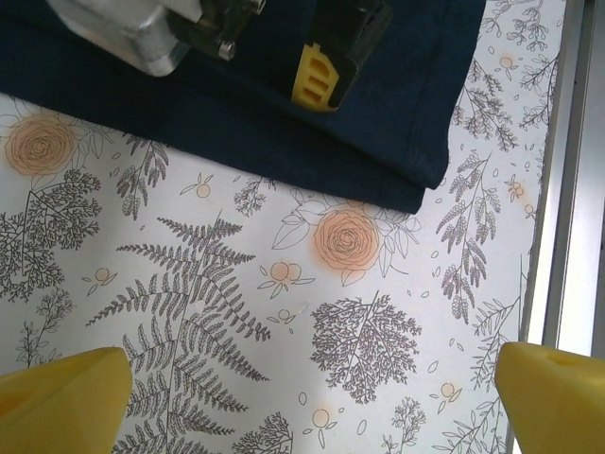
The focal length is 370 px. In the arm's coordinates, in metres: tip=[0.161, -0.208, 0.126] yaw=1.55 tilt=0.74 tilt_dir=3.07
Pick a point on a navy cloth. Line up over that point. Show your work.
Navy cloth: pixel (379, 150)
Spot straight below the gripper: (301, 347)
Gap right in the image ≈ 0.045 m
Gap up in the image ≈ 0.109 m
Image right, in the arm's axes = (cos(yaw), sin(yaw)) = (cos(1.55), sin(1.55)) = (0.021, 1.000)
Image up, in the arm's axes = (-sin(yaw), cos(yaw)) = (-1.000, 0.021)
Move = gap right * image right + gap up * image up = 0.045 * (0.021, 1.000) + 0.109 * (-1.000, 0.021) = (-0.108, 0.047) m
Target = tip + move = (0.161, -0.208) + (-0.108, 0.047) = (0.053, -0.161) m
Distance to move = sqrt((-0.108)^2 + 0.047^2) = 0.118 m
Lined up before the move (within 0.02 m)? 0.118 >= 0.02, so no
